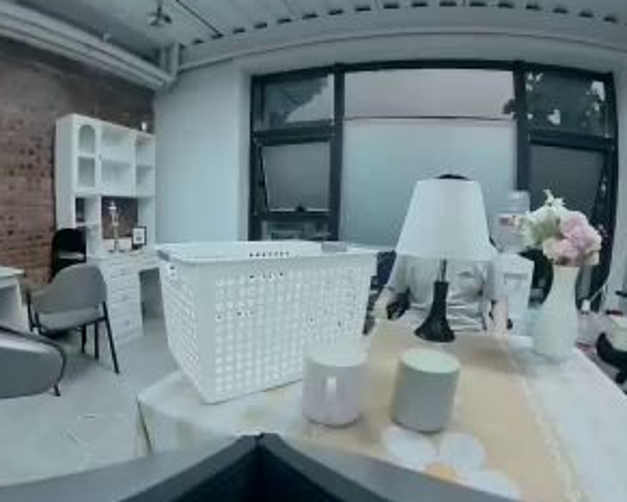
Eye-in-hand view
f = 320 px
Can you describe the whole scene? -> A cloth-covered table stands in a bright room with large dark-framed windows, and a person sits on its far side, partly hidden by a lamp. On the table are a white perforated basket, two cups, the lamp and a vase of flowers. To the left there is a grey chair, a white desk with shelves and a brick wall.
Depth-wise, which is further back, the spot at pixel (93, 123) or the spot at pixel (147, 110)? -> The spot at pixel (147, 110).
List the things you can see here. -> Basket, two cups, lamp, vase of flowers, table, chair, shelves, windows, person.
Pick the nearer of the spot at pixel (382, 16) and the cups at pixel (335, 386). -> The cups at pixel (335, 386).
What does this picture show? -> It shows a table in a room with a white plastic basket, two cups, a lamp and a vase of flowers on it, and a person sitting behind it.
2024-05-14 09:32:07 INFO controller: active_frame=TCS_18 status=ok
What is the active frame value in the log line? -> The active frame is TCS_18.
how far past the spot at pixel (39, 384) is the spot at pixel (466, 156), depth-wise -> 2.73 m.
